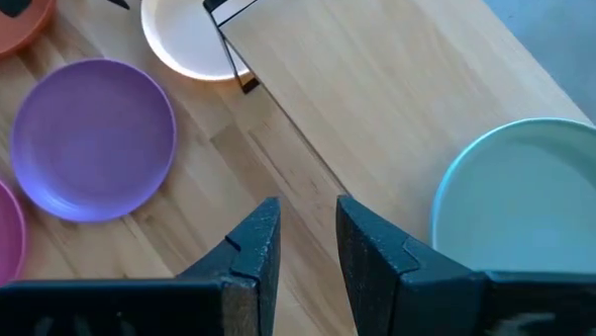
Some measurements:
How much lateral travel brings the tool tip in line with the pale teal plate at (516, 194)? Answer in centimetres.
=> Right: 18.0 cm.
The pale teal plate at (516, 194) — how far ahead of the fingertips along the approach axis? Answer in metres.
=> 0.138 m.
